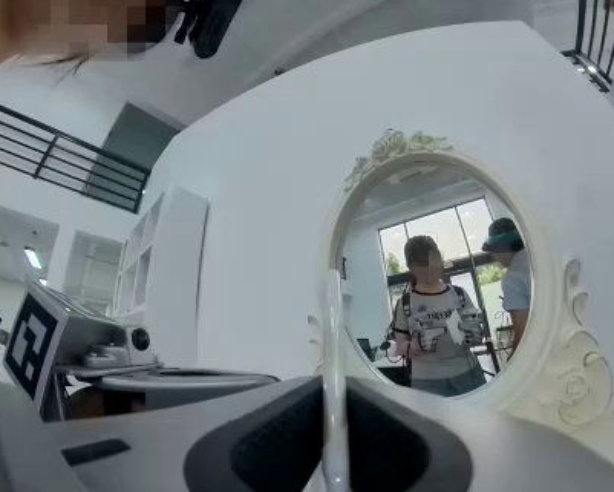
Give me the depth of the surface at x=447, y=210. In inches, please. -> It's about 19 in away.
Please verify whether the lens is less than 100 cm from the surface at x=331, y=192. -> yes
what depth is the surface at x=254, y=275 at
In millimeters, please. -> Around 845 mm.
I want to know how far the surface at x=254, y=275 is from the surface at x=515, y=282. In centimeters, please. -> Roughly 78 cm.
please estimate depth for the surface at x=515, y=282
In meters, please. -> Somewhere near 0.35 m.
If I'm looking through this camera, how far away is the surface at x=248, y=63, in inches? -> Its depth is about 139 in.
